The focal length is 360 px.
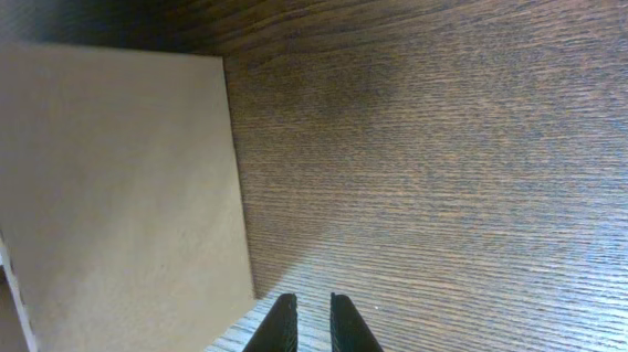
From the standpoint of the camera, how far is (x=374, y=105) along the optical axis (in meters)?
0.14

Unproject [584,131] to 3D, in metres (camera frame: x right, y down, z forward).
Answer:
(0.085, -0.014, 0.111)

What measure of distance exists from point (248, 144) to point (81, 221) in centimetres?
8.3

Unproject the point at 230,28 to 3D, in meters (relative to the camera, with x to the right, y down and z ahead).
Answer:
(-0.039, -0.069, 0.168)

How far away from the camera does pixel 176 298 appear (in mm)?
150

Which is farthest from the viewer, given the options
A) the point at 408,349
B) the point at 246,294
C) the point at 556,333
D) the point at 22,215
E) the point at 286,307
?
the point at 246,294

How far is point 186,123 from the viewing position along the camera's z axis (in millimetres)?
153

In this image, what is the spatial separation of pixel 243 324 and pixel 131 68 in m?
0.15

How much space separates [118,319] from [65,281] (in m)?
0.03

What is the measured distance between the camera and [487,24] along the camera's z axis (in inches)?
4.63

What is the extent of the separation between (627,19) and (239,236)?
0.564 feet

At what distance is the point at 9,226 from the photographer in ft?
0.33

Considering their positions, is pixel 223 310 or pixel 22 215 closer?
pixel 22 215

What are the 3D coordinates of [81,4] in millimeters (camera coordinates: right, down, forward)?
(-142, -105, 218)

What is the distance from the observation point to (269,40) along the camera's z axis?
159 mm

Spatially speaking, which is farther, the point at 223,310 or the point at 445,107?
the point at 223,310

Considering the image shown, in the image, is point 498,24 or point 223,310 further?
point 223,310

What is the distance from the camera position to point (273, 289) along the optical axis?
0.19 m

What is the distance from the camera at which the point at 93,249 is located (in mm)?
119

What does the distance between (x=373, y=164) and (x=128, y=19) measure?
6.34 inches

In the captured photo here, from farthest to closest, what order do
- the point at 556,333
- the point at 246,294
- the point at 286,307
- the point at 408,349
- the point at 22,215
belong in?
the point at 246,294 > the point at 408,349 > the point at 556,333 > the point at 22,215 > the point at 286,307

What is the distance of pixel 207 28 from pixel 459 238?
0.15 m

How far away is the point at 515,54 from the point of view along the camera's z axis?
0.12 meters
